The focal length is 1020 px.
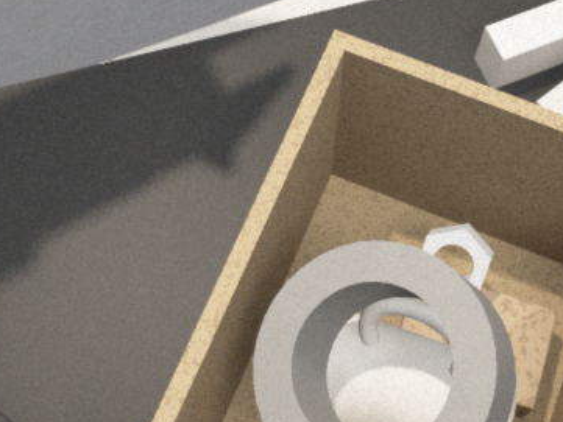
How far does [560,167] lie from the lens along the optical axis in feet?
1.741

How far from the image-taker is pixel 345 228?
656mm

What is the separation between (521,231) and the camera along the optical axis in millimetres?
626

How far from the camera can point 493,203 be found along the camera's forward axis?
0.606m

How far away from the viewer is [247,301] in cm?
52.1

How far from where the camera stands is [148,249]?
655 mm

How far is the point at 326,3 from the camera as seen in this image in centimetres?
71.9
